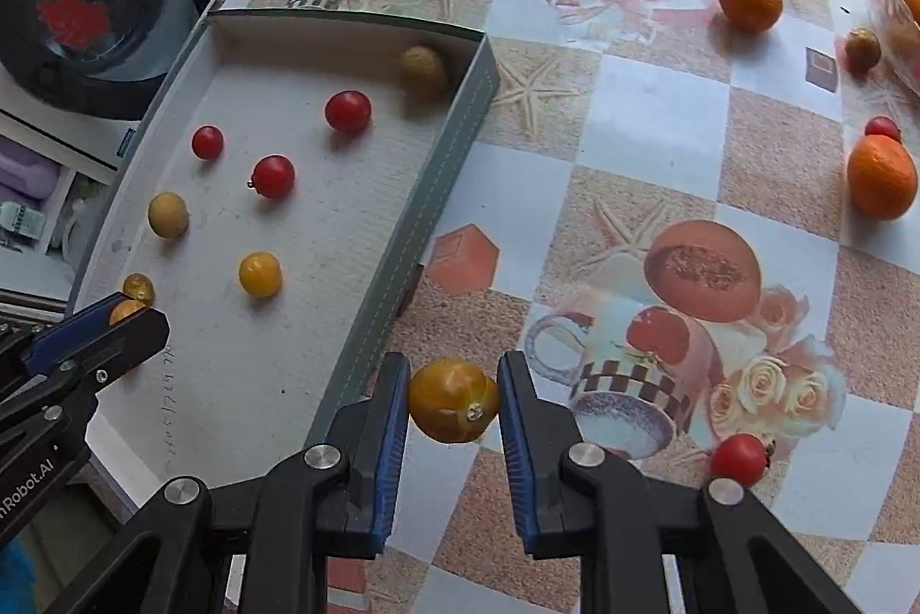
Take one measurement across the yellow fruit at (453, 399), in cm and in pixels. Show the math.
Actual span ~ 2.2 cm
Endpoints: (453, 358), (453, 443)
Apparent span = 443 - 358 = 85 px
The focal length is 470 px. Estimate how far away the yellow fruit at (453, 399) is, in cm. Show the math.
Distance from the camera = focal length * actual span / apparent span = 470 * 2.2 / 85 = 12.2 cm
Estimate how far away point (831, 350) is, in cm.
14.7
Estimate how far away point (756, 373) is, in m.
0.16
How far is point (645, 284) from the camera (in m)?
0.18
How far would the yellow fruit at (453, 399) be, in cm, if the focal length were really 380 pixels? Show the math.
Distance from the camera = focal length * actual span / apparent span = 380 * 2.2 / 85 = 9.8 cm
